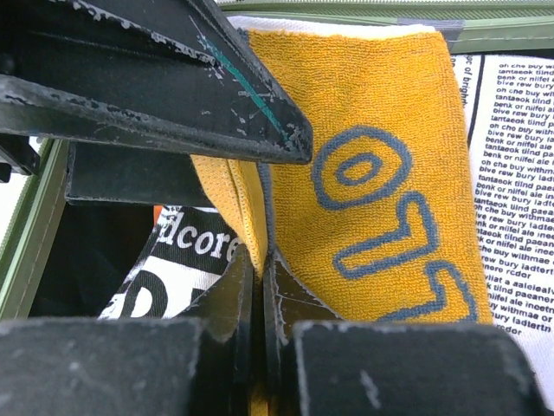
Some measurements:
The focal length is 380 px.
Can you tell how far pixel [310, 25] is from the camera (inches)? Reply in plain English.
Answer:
Pixel [310, 25] is at a depth of 6.4 in.
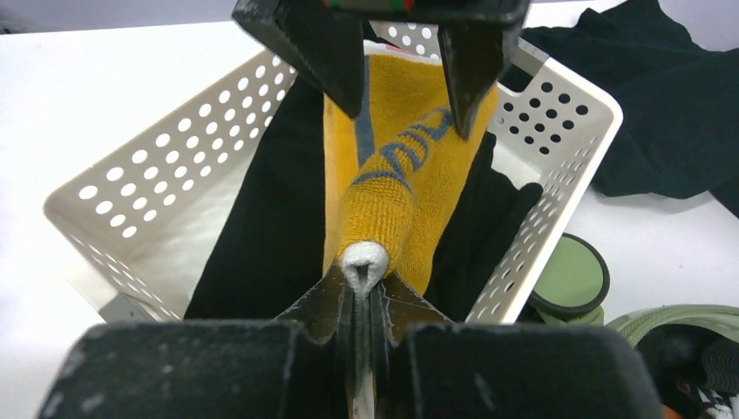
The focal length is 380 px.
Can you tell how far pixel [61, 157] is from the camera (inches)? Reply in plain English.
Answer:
Pixel [61, 157] is at a depth of 10.5 in.
